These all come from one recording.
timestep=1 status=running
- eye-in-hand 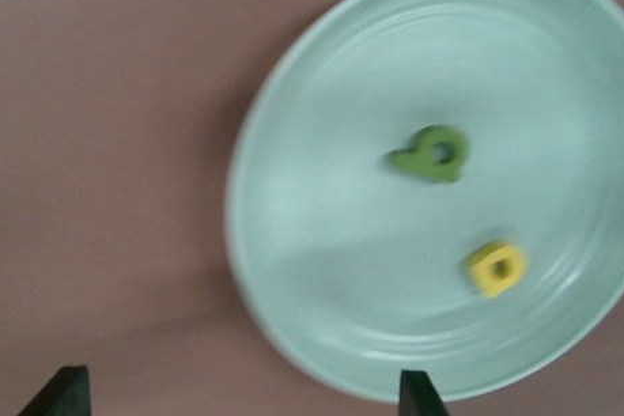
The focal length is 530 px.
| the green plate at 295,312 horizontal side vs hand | right |
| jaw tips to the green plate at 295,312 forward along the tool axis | 8.0 cm |
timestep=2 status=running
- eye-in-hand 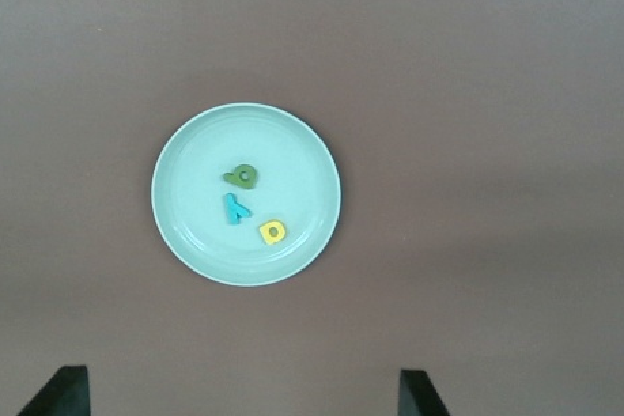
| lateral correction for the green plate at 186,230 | 9.2 cm left |
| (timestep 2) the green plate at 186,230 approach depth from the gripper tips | 41.6 cm |
